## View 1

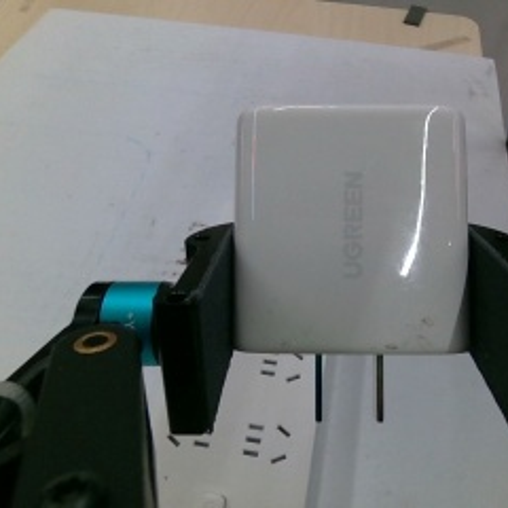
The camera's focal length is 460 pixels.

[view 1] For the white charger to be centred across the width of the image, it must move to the left.
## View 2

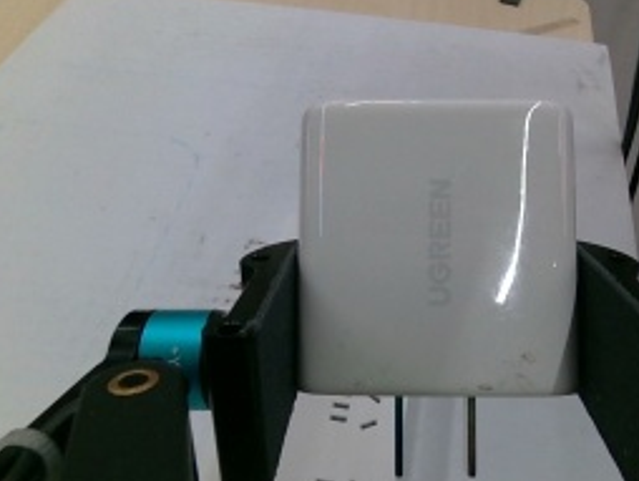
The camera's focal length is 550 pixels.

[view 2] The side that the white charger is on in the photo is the right.
